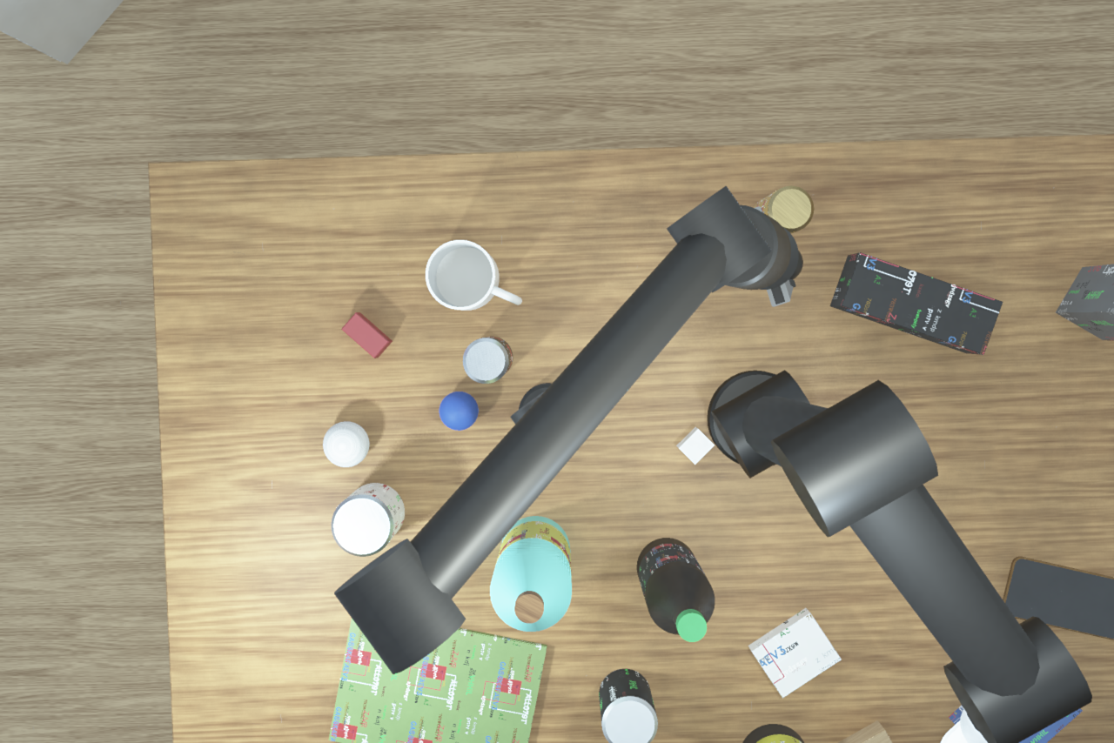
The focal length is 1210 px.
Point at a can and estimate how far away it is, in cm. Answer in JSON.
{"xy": [788, 207], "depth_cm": 138.2}
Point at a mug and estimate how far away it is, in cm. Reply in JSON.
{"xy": [464, 277], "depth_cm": 151.6}
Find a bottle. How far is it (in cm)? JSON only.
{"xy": [675, 588], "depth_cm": 131.5}
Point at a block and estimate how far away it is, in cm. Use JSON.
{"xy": [694, 445], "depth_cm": 149.8}
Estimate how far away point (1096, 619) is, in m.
1.528
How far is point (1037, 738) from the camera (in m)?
1.464
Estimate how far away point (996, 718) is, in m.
1.116
